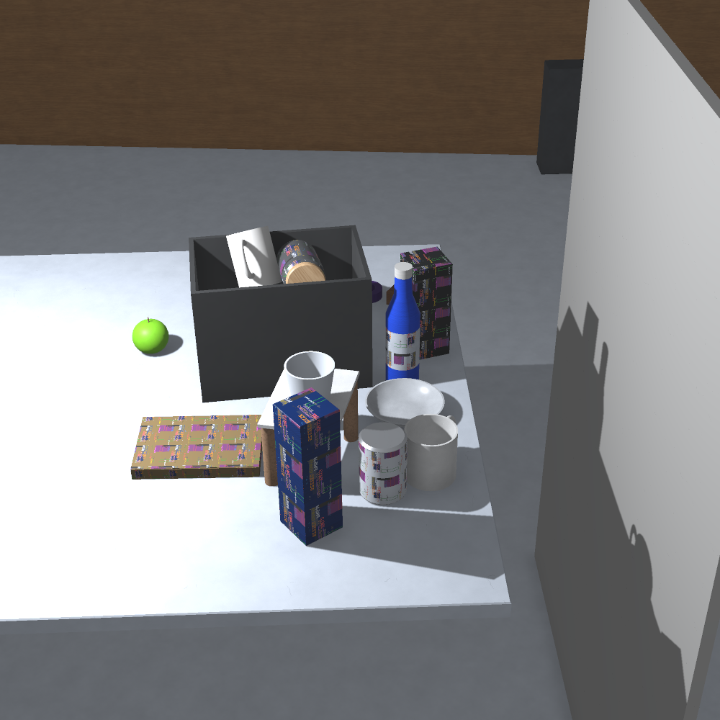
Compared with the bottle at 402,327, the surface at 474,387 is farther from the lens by 1.70 m.
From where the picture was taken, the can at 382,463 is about 1.72 m away.
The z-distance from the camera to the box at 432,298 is 2.04 m.
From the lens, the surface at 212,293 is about 1.88 m away.
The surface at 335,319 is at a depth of 1.94 m.
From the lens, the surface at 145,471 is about 1.82 m away.
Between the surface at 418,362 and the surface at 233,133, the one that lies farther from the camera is the surface at 233,133.
